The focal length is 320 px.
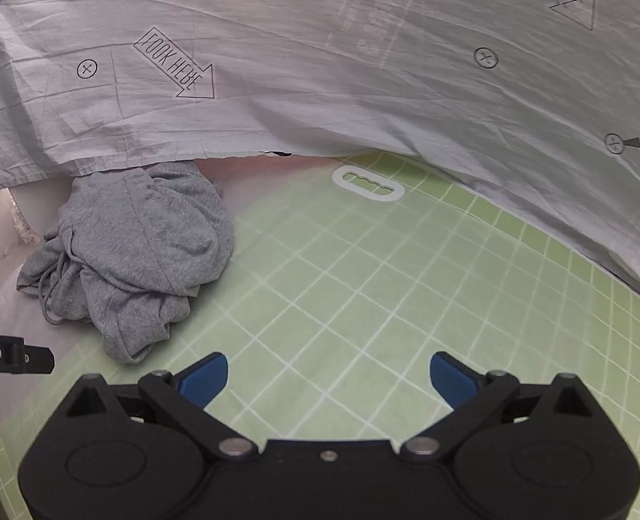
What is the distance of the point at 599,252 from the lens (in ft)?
1.00

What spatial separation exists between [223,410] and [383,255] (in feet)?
0.69

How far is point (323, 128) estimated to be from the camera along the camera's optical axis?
40.2 centimetres

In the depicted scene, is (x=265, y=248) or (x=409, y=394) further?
(x=265, y=248)

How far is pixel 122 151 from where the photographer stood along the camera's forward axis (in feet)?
1.11

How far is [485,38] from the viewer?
10.68 inches

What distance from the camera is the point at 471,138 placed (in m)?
0.36

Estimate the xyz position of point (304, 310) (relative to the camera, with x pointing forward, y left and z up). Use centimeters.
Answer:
(27.6, 1.4, -4.4)

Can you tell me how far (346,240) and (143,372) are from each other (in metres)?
0.24

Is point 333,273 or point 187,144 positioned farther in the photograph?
point 187,144

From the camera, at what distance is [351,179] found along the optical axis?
0.42m

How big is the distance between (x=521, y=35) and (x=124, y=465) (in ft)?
1.46

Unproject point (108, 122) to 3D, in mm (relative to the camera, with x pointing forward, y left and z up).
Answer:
(317, 272, 180)

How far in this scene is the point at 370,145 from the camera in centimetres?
40.1

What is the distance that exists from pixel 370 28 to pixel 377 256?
0.29m

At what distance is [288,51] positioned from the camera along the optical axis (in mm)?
359

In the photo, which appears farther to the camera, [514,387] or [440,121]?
[440,121]

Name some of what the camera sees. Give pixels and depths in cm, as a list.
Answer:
- printed pale sheet [367,73]: 36.4 cm
